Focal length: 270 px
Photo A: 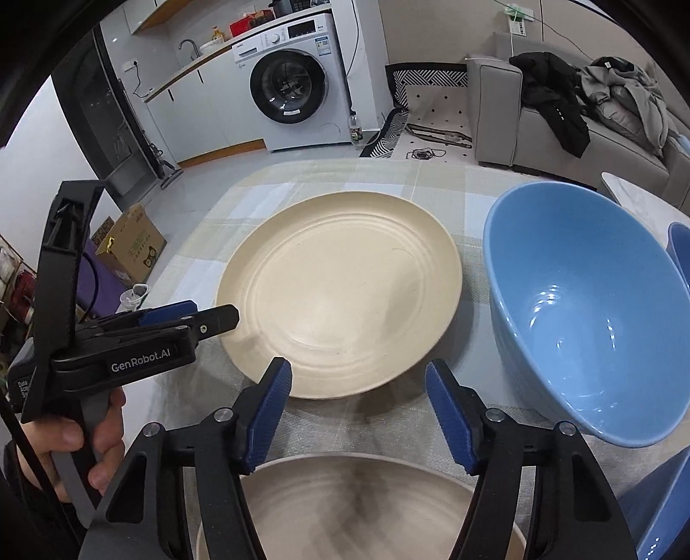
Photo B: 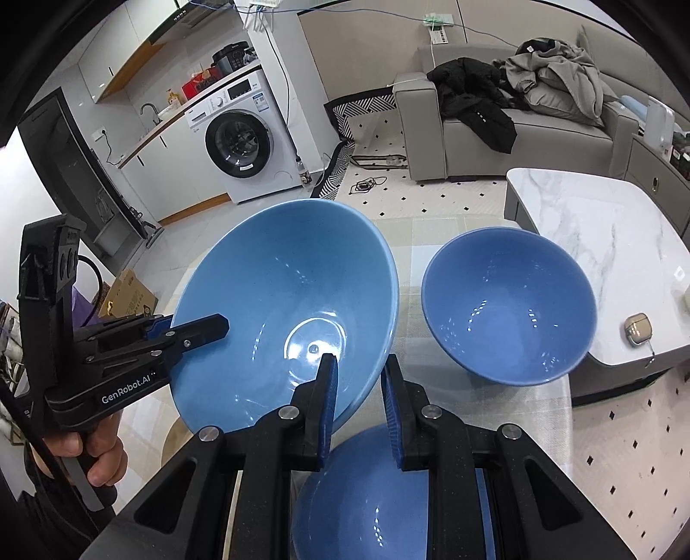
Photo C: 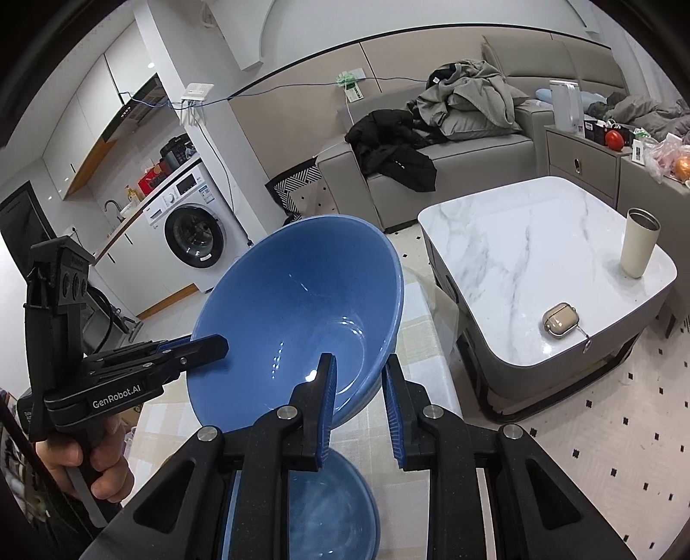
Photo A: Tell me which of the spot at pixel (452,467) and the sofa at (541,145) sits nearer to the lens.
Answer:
Pretty sure it's the spot at pixel (452,467).
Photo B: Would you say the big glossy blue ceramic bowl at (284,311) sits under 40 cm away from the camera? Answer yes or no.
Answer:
Yes.
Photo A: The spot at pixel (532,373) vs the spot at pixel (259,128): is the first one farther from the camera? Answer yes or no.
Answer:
No.
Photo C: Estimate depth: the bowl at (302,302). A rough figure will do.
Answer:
About 24 cm.
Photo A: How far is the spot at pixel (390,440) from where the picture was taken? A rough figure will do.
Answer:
Estimated at 16 cm.
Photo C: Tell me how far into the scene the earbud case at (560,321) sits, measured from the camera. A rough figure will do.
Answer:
37 cm or so.
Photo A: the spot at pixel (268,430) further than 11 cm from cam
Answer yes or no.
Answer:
No.
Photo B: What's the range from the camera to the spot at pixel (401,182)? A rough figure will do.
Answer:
145 cm or so.
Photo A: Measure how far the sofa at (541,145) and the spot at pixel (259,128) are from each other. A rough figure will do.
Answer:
Straight line: 178 cm.
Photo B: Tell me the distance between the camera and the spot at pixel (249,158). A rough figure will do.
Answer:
Looks like 157 cm.
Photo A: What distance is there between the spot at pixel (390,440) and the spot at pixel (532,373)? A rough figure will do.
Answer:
Around 11 cm.
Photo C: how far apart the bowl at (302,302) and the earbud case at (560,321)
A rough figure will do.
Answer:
approx 44 cm
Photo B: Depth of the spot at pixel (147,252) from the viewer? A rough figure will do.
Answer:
Close to 209 cm.
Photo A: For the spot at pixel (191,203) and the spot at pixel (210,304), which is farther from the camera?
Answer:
That would be the spot at pixel (191,203).
